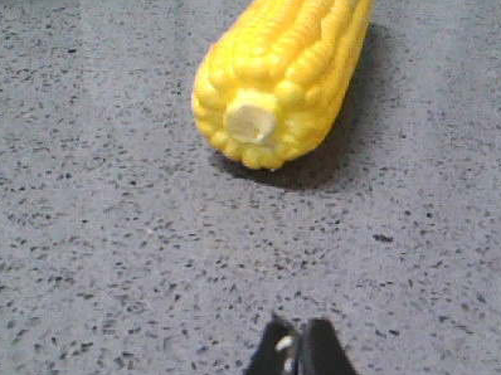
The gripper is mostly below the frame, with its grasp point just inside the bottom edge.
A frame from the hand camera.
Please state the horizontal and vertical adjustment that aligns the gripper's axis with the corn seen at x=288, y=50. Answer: Left 0.1 in, then up 1.8 in
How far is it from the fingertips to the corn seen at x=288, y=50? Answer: Roughly 4.3 in
